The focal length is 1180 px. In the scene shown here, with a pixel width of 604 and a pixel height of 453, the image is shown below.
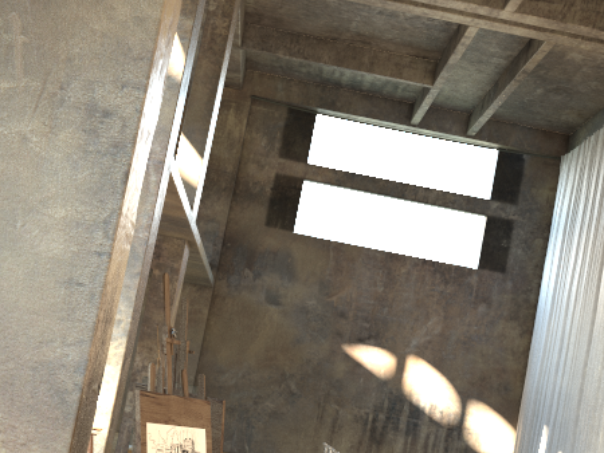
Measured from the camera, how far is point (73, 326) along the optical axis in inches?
211

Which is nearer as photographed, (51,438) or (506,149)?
(51,438)

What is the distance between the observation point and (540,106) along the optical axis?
2770cm

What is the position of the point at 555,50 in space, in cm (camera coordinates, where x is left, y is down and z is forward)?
(-504, -350, 2361)

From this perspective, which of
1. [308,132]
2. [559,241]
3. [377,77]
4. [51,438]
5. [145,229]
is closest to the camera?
[51,438]

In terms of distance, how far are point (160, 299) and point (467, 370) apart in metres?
11.8

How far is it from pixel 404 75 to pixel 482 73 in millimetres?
1745

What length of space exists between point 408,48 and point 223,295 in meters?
7.84

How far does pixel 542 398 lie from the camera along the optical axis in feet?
85.9

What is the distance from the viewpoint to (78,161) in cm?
547

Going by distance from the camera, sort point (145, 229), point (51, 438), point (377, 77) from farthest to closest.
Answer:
1. point (377, 77)
2. point (145, 229)
3. point (51, 438)

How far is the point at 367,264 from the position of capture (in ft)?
96.1

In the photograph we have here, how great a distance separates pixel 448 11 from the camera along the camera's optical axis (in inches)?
831

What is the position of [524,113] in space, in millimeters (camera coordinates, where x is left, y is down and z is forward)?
(-5353, -2722, 28515)

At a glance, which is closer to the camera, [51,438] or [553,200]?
[51,438]

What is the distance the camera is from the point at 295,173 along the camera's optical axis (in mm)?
29532

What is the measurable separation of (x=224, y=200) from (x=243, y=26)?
5.18 meters

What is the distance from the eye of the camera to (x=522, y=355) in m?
29.2

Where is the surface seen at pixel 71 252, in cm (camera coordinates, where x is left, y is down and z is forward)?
(105, 12, 541)

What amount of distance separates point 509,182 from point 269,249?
6.29 metres

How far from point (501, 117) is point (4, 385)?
82.0 feet

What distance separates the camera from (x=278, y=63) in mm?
28417

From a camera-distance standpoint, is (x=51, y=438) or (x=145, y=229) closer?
(x=51, y=438)
